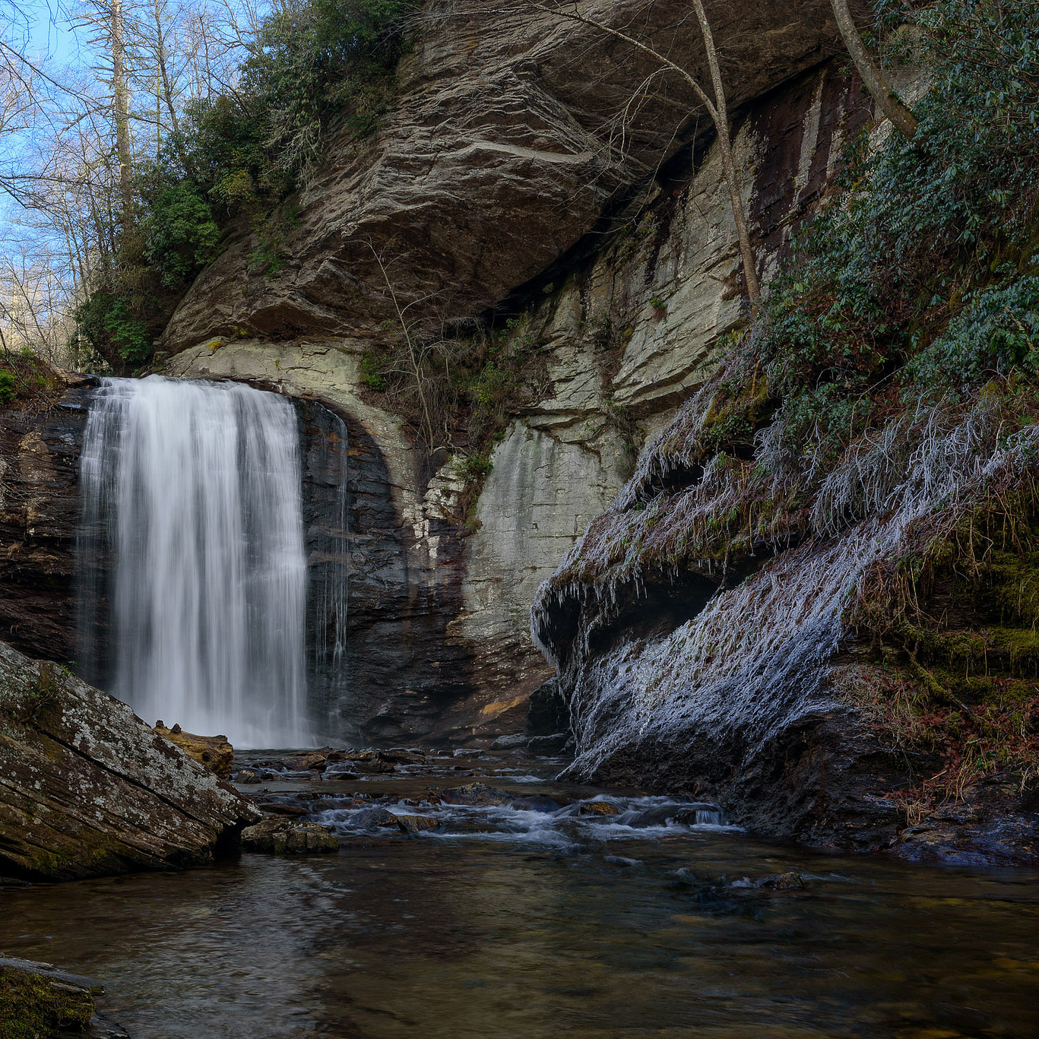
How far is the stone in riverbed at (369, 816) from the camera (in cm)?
626.6
